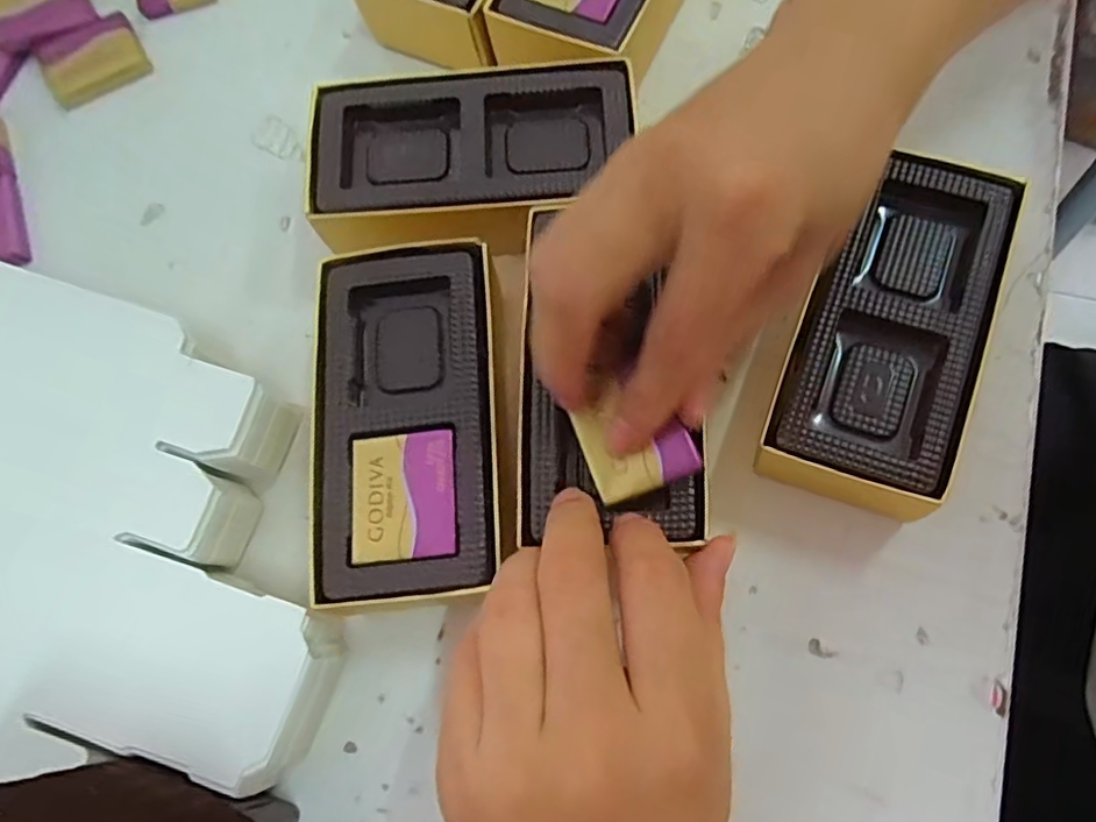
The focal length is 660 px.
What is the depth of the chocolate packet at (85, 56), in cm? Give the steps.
Opposite edges: (44, 81), (139, 39)
True span ≈ 4.4 cm
Span in pixels = √((139 − 44)² + (81 − 39)²) = 104 px
Distance from the camera = focal length × true span / span in pixels = 660 × 4.4 / 104 = 27.9 cm
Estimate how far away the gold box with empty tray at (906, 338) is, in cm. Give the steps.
Opposite edges: (946, 161), (842, 500)
True span ≈ 11.8 cm
Span in pixels = √((946 − 842)² + (500 − 161)²) = 355 px
Distance from the camera = focal length × true span / span in pixels = 660 × 11.8 / 355 = 21.9 cm
